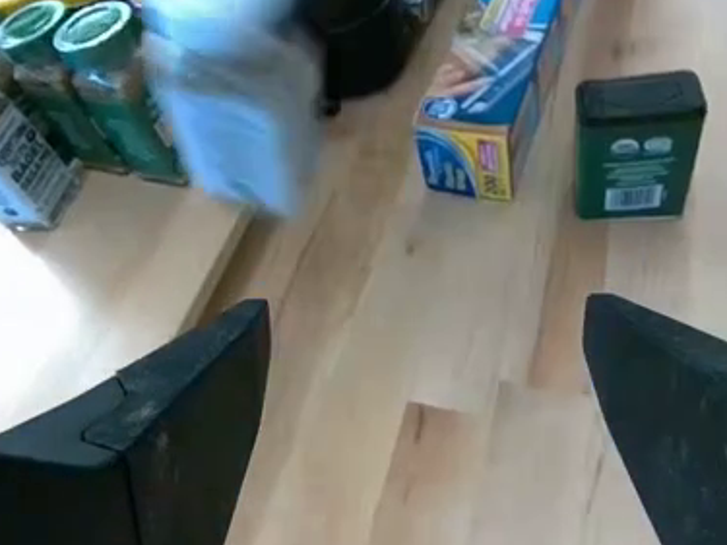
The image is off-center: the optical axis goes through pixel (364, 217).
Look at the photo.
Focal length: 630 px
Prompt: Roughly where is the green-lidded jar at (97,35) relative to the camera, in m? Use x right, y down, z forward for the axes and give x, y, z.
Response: (-0.140, -0.095, 0.331)

